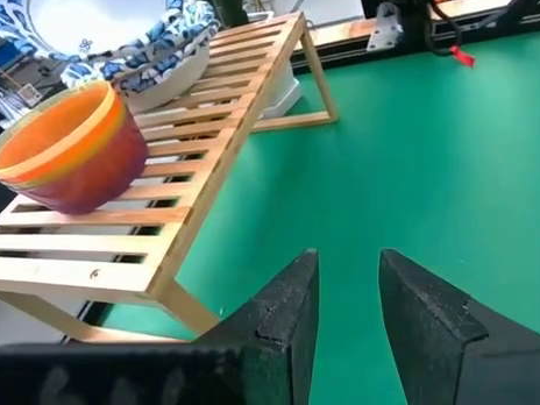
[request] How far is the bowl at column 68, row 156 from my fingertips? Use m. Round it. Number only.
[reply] 0.27
